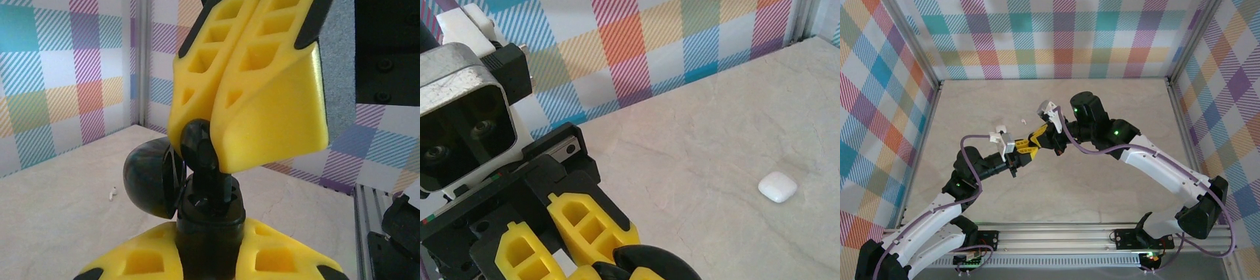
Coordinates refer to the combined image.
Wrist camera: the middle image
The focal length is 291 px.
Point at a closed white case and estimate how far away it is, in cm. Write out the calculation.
Location: (777, 188)
Opposite edges: (769, 199), (786, 175)
Size in pixels = √((786 - 769)² + (199 - 175)²) = 29 px
Real size ≈ 4.6 cm
Distance = focal length × real size / size in pixels = 291 × 4.6 / 29 = 46.2 cm
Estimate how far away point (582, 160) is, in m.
0.176
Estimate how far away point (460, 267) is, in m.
0.146
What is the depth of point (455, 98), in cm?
8.6
